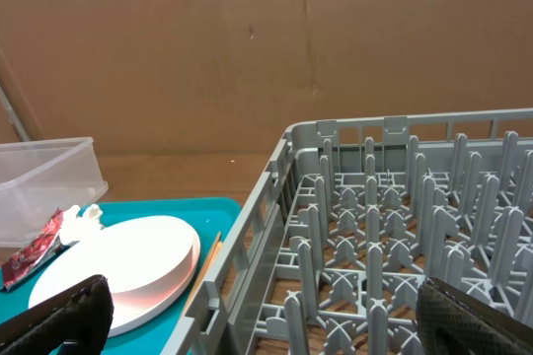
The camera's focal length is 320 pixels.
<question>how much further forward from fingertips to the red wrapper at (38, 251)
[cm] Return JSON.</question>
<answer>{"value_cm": 26.6}</answer>
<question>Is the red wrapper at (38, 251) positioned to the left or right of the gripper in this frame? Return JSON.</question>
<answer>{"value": "left"}</answer>
